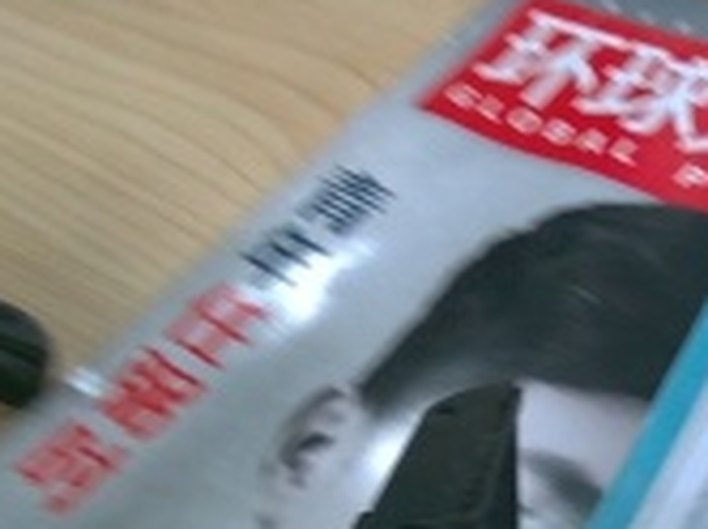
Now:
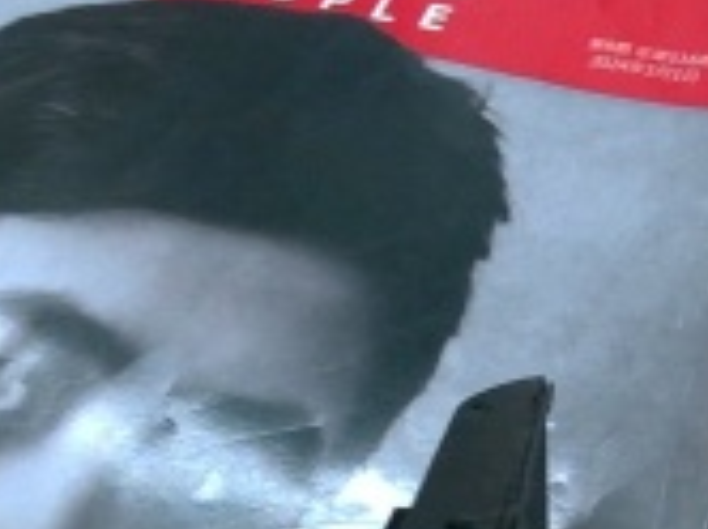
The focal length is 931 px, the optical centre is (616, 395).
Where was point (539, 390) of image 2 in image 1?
on the gripper
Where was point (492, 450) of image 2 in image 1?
on the gripper
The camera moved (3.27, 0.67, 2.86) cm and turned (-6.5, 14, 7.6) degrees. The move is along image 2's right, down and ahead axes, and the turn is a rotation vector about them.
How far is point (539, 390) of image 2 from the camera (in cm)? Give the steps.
Match in image 1: it moves with the camera, so can't triangulate
Depth by eye: about 9.5 cm
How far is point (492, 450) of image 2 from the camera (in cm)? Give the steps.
Match in image 1: it moves with the camera, so can't triangulate
Depth by eye: about 8.3 cm
